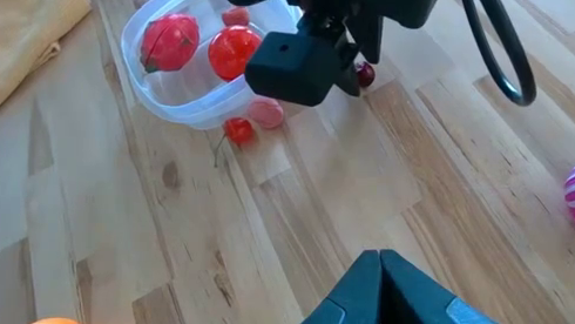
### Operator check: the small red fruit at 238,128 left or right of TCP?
Left

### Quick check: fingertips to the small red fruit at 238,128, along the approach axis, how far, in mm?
272 millimeters

